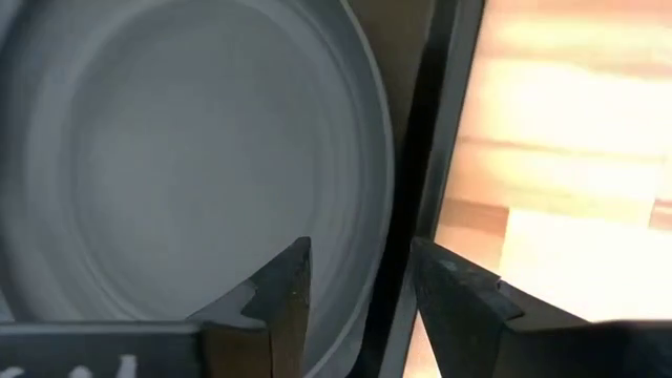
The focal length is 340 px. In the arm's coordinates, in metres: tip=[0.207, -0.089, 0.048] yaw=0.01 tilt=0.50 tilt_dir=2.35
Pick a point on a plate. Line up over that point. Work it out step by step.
Plate: at (196, 131)
Where the gripper would land: (393, 232)
Offset right in the picture ≈ -0.110 m
Offset up in the picture ≈ 0.050 m
Picture right, in the arm's axes = (cos(yaw), sin(yaw)) = (cos(0.01), sin(0.01)) = (1.000, 0.010)
Picture up, in the arm's axes = (-sin(yaw), cos(yaw)) = (-0.010, 1.000)
Move = offset right * picture right + offset up * picture up = -0.110 * (1.000, 0.010) + 0.050 * (-0.010, 1.000) = (-0.111, 0.049) m
Target = tip + move = (0.207, -0.089) + (-0.111, 0.049) = (0.096, -0.040) m
Length of the move = sqrt((-0.111)^2 + 0.049^2) = 0.121 m
Lined up before the move (within 0.02 m)? 0.121 >= 0.02, so no
